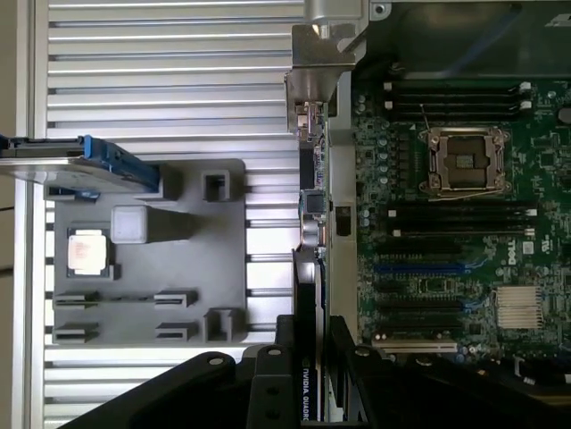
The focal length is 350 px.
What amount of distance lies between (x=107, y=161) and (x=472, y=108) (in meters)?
0.366

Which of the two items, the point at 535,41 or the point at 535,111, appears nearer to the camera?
the point at 535,41

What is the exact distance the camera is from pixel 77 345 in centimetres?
40.1

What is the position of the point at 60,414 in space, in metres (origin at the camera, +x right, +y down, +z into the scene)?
(-0.259, 0.225, 0.400)

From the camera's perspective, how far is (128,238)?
0.260 meters

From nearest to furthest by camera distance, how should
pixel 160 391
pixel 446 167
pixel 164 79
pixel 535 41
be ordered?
pixel 160 391
pixel 535 41
pixel 446 167
pixel 164 79

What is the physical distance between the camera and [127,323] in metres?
0.394

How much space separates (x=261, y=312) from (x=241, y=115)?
0.227 metres

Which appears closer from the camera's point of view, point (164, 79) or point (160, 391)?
point (160, 391)

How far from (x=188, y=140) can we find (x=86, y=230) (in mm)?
150

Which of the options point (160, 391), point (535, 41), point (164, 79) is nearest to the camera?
point (160, 391)

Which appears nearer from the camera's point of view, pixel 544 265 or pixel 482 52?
pixel 482 52

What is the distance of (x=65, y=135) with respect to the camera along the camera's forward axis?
410 mm

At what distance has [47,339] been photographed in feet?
1.315

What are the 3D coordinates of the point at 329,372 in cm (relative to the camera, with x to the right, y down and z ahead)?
(1.8, 6.3, 14.5)

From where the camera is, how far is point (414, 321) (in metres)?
0.376

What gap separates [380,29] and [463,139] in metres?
0.165

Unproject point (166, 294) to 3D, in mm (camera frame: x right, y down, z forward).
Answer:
(-127, 81, 372)

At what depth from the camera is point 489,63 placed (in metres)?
0.353

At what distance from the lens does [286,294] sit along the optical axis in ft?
1.318

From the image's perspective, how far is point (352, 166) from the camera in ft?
0.763

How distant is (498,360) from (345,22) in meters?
0.367

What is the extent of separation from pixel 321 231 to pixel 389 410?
0.084 meters
